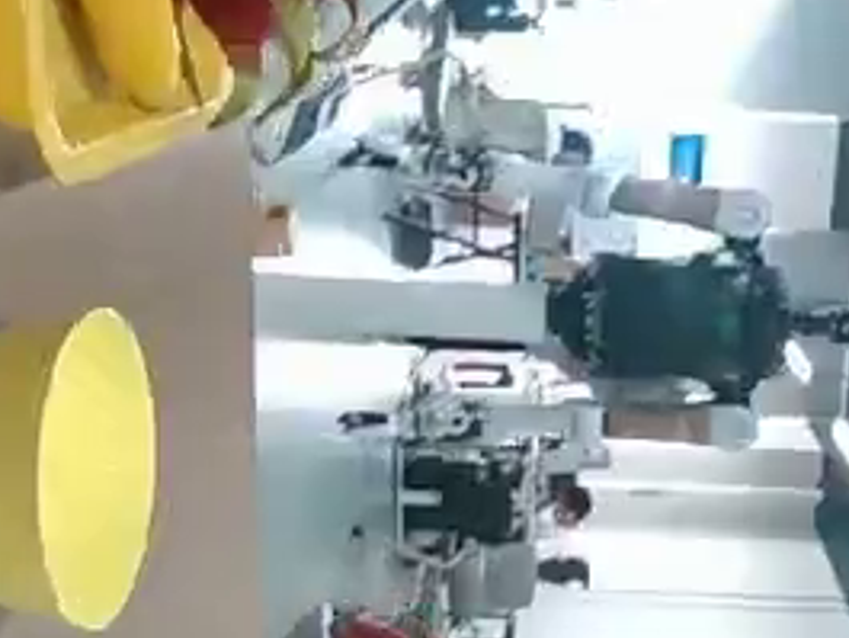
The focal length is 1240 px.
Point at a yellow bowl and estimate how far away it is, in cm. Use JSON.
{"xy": [43, 411], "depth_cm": 40.4}
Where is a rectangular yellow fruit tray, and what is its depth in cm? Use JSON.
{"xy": [36, 75], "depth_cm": 42.8}
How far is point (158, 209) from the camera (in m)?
0.651
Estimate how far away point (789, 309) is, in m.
2.383
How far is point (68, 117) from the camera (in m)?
0.508
